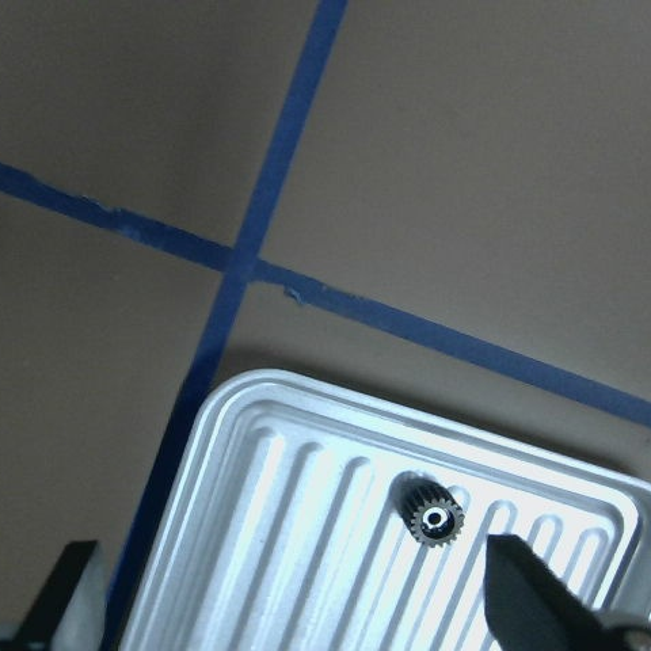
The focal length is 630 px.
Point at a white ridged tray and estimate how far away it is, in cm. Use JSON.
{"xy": [284, 549], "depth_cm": 25.3}
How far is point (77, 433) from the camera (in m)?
0.248
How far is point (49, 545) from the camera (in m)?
0.255
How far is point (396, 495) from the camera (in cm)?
25.1
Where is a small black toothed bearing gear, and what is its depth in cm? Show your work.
Position in the image: (431, 514)
Edges: (407, 526), (449, 494)
Apparent size = √((449 − 407)² + (526 − 494)²) = 53 px
Actual size ≈ 2.0 cm
Distance = focal length × actual size ÷ apparent size = 630 × 2.0 ÷ 53 = 23.8 cm
